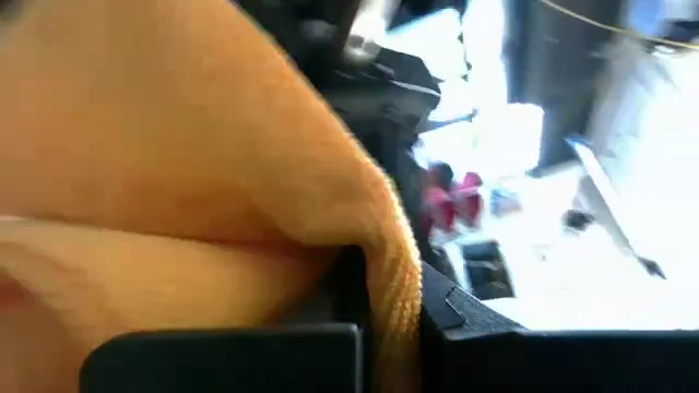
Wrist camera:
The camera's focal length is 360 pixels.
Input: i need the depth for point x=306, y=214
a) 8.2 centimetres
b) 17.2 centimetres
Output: a
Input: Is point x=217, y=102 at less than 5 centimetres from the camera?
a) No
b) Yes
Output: a
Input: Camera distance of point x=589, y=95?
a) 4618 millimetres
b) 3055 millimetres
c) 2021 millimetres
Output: b
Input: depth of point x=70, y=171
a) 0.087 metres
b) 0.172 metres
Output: a
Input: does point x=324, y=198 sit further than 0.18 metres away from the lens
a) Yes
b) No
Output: b
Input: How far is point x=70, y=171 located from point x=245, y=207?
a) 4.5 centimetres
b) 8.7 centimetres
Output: a
